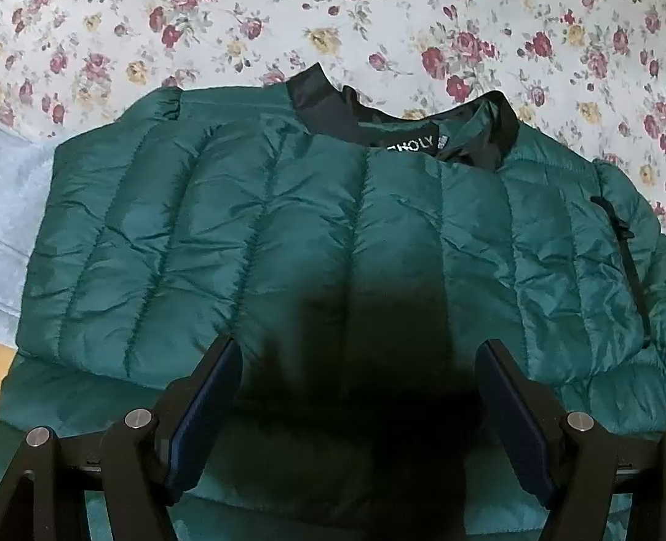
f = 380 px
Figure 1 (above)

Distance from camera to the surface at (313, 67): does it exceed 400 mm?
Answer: No.
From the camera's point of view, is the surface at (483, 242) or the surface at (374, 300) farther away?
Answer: surface at (483, 242)
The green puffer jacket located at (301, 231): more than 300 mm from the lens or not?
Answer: No.
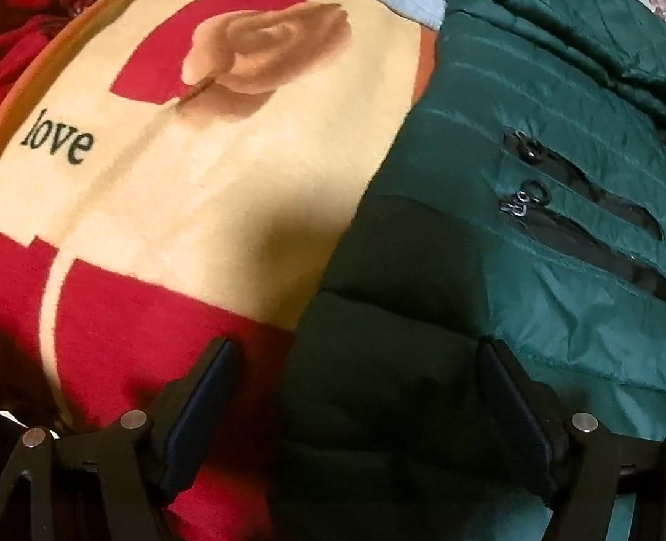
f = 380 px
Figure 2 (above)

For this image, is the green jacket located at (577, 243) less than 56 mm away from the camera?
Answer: No.
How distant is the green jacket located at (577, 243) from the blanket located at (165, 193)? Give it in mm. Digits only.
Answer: 171
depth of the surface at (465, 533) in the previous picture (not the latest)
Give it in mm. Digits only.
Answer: 131
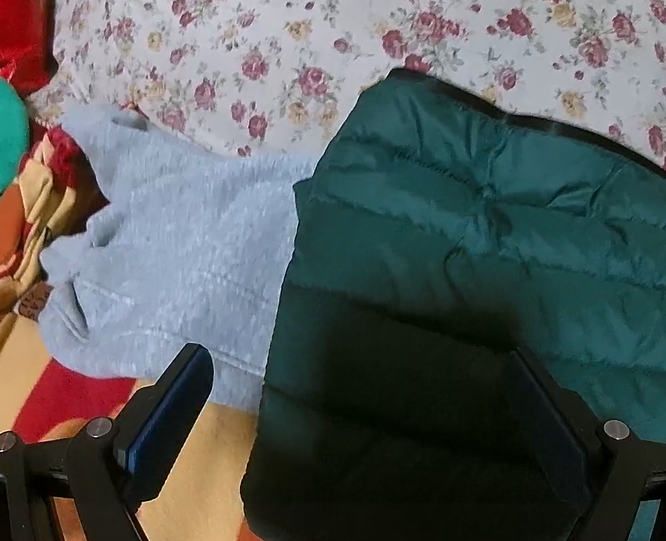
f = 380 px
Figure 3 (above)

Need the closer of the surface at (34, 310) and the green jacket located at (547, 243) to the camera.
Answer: green jacket located at (547, 243)
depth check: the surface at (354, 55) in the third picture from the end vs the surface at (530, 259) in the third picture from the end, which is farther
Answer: surface at (354, 55) in the third picture from the end
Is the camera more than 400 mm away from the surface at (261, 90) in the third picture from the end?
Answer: No.
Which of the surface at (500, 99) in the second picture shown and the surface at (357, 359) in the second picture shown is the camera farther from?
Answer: surface at (500, 99) in the second picture shown
